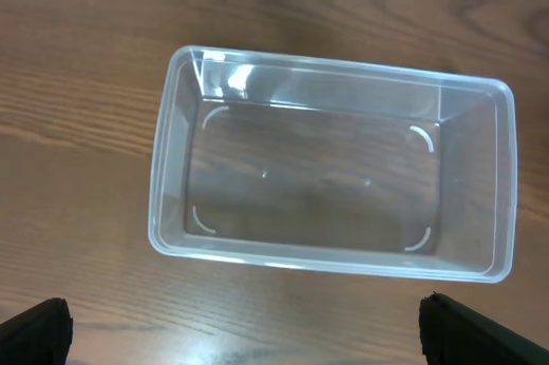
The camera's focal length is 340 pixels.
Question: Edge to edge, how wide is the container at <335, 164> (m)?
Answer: About 0.187m

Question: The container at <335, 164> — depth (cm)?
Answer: About 40.1cm

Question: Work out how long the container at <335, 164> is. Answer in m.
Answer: About 0.321m

